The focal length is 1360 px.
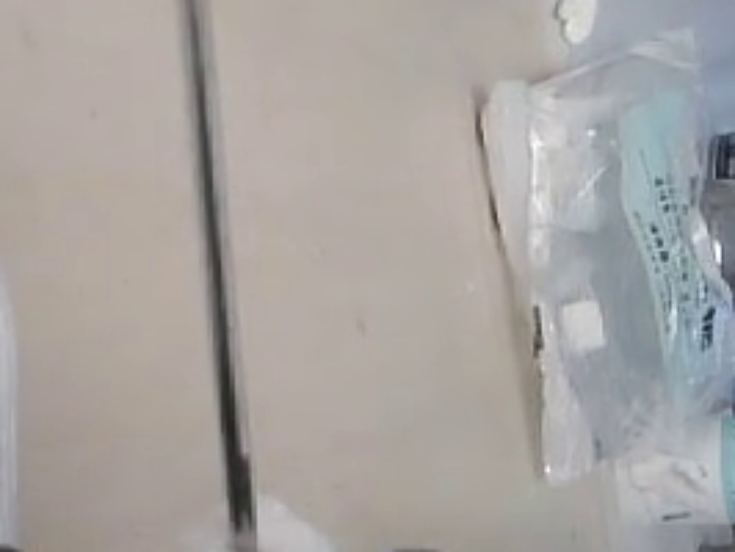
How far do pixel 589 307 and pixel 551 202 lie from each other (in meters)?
0.07

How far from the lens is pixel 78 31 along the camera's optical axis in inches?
13.76

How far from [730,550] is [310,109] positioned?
2.195 ft

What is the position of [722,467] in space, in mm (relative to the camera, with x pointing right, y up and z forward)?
(212, -116, 860)

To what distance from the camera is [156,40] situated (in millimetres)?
388

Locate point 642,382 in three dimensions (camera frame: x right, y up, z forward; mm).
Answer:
(146, -57, 760)

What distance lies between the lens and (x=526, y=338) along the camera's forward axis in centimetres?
69.9

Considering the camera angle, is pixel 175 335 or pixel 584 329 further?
pixel 584 329

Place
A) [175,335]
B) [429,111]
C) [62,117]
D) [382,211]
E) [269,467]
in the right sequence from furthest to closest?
[429,111], [382,211], [269,467], [175,335], [62,117]

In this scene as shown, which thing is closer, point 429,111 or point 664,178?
point 429,111

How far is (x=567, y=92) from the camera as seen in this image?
731 millimetres

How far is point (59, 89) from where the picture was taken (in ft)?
1.11

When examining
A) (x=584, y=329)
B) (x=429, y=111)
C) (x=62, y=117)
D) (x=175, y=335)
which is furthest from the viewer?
(x=584, y=329)

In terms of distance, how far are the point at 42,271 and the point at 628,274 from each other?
472 millimetres

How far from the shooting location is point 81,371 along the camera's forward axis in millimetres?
330

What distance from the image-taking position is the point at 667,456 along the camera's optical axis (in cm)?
85.0

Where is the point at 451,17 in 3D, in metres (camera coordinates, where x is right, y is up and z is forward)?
(0.039, 0.122, 0.652)

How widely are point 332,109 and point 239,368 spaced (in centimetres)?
13.3

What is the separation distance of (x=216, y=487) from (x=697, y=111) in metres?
0.55

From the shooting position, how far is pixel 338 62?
1.690 feet

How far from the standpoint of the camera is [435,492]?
55.4 cm

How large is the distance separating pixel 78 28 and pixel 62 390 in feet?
0.32
